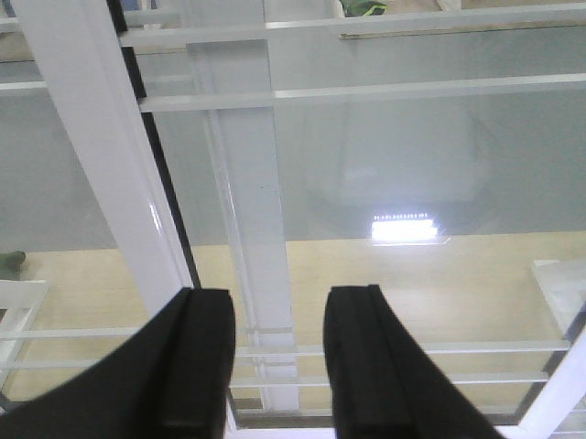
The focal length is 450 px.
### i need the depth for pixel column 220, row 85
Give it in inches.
Looks like 16.0 inches.

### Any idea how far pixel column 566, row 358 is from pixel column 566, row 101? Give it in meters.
The distance is about 0.531 meters.

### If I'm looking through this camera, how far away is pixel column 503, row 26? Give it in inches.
Around 14.7 inches.

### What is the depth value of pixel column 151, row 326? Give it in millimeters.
Somewhere near 94 millimeters.

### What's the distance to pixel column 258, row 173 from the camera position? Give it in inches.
That's 18.8 inches.

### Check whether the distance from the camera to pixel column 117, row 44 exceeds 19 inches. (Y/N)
N

